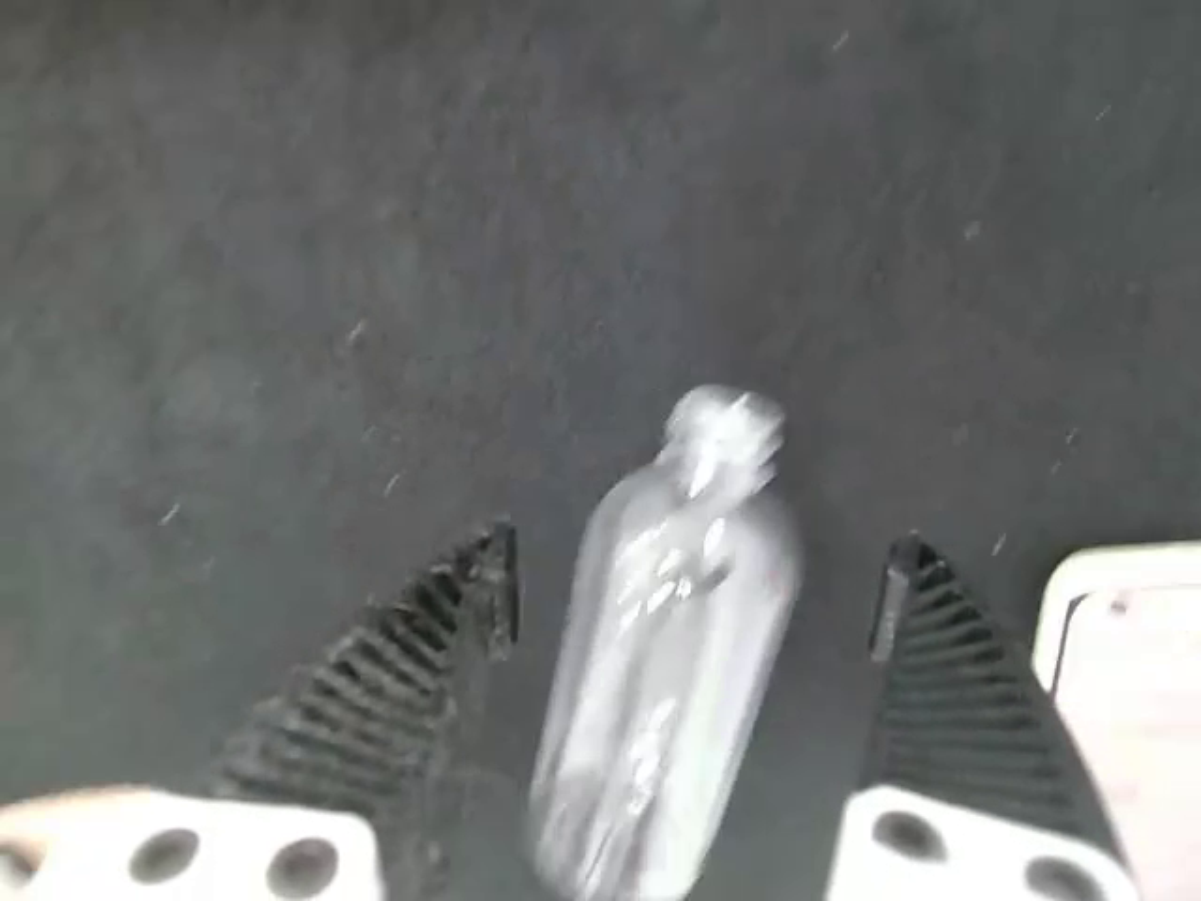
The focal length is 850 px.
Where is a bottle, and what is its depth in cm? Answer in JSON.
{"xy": [685, 586], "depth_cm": 19.2}
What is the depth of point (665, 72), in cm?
15.4
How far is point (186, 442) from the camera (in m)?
0.180
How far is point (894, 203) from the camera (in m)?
0.164
